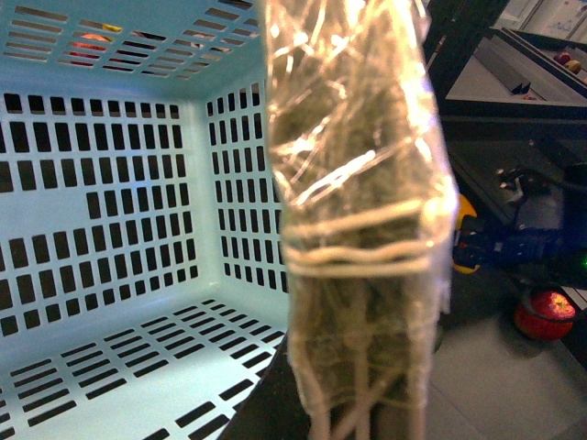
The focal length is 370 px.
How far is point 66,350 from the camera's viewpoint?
288 millimetres

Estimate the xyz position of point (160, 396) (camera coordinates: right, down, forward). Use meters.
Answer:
(-0.084, 0.109, 0.231)

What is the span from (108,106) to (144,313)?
17.4 cm

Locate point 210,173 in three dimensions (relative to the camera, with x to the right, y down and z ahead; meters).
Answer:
(-0.075, -0.047, 0.333)

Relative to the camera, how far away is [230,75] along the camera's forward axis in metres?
0.279

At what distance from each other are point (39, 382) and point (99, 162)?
0.163m

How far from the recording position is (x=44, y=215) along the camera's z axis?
27.2 cm

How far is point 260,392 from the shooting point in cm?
7.5

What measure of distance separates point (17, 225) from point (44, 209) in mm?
20

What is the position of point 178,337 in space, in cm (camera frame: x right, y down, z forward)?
(-9.1, 8.9, 28.8)

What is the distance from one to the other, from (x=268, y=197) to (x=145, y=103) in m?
0.131

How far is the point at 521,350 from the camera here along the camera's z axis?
2.099ft

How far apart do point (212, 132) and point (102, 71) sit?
0.098 m

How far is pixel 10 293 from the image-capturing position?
23.8cm

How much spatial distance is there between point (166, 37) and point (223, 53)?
4.2 cm

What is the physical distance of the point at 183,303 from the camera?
33.7cm

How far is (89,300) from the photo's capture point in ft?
0.981

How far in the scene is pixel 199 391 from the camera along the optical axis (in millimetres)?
234
